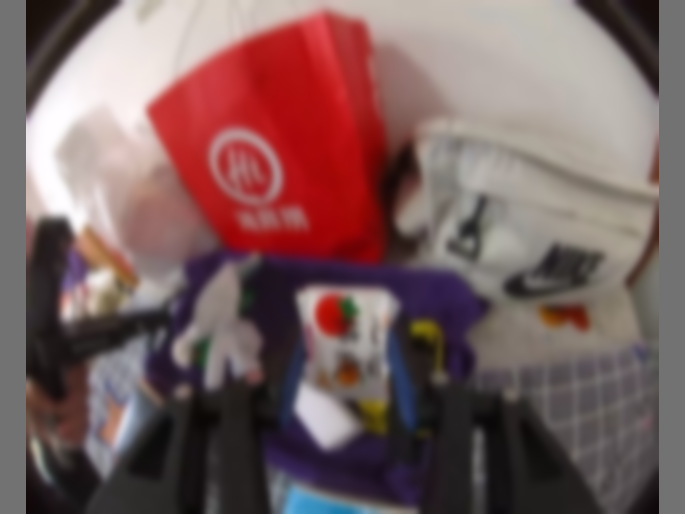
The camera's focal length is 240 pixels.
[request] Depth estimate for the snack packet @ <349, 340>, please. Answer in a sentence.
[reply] In camera coordinates, the snack packet @ <349, 340> has a depth of 0.111 m.
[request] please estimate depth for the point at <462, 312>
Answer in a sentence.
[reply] The distance between the camera and the point at <462, 312> comes out to 0.198 m.
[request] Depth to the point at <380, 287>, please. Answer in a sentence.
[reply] From the viewpoint of this photo, the point at <380, 287> is 0.252 m away.
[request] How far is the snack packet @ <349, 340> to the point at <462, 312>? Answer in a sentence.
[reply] Going straight from the snack packet @ <349, 340> to the point at <462, 312> covers 0.134 m.
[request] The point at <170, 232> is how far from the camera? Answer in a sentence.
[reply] The range from the camera to the point at <170, 232> is 0.277 m.
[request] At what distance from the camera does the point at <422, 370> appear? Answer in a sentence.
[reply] The distance from the camera to the point at <422, 370> is 0.078 m.
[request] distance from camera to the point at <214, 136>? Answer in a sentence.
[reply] From the lens, the point at <214, 136> is about 0.180 m away.
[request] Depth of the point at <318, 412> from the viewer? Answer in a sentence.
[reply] In camera coordinates, the point at <318, 412> has a depth of 0.150 m.
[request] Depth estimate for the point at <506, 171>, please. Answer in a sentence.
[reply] The range from the camera to the point at <506, 171> is 0.153 m.
